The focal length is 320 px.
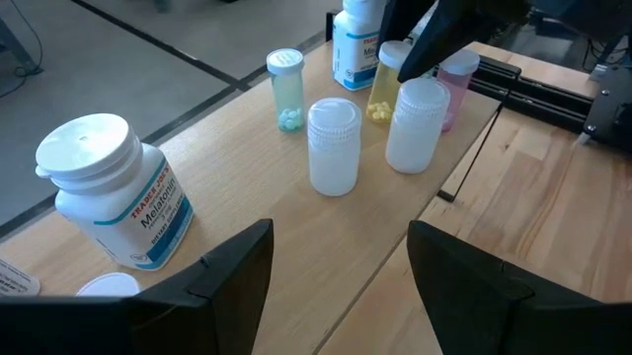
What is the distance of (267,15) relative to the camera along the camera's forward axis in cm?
265.0

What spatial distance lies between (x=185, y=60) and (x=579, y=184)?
2342mm

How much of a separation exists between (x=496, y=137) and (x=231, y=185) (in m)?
0.412

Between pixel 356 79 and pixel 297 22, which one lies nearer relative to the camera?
pixel 356 79

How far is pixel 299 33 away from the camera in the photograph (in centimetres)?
242.9

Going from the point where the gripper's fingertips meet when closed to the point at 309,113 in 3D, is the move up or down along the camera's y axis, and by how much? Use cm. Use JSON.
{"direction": "up", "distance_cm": 5.9}

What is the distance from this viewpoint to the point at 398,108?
0.206m

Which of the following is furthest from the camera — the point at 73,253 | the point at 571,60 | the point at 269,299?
the point at 571,60

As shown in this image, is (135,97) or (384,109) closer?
(384,109)

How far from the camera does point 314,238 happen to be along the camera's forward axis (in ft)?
0.655

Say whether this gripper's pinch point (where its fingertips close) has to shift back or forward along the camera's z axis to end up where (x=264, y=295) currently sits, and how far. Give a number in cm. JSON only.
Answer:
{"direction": "back", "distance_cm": 1.8}

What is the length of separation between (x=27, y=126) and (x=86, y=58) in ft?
2.395

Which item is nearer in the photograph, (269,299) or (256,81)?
(269,299)

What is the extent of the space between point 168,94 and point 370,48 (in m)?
1.970

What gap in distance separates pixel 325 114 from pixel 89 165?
0.119 m

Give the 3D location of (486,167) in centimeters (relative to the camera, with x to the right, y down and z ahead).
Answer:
(22.9, -1.8, 43.4)

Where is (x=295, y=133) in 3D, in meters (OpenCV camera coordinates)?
(-0.018, -0.038, 0.261)

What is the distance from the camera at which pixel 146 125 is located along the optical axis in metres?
1.754

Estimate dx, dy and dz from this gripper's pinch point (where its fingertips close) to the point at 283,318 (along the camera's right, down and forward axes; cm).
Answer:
(-2.8, 5.4, 6.0)

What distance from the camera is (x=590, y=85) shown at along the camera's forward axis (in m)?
0.543

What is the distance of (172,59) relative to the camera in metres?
2.211

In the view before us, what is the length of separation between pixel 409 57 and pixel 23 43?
10.720 feet

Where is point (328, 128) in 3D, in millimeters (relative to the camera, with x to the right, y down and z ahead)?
(6, -29, 181)

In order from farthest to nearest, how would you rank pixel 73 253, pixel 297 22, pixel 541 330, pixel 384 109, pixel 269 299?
pixel 297 22 > pixel 384 109 > pixel 73 253 > pixel 269 299 > pixel 541 330

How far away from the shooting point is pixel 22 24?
256.6 centimetres

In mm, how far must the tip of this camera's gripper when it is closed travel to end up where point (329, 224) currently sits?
97

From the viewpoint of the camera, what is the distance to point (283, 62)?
0.748 ft
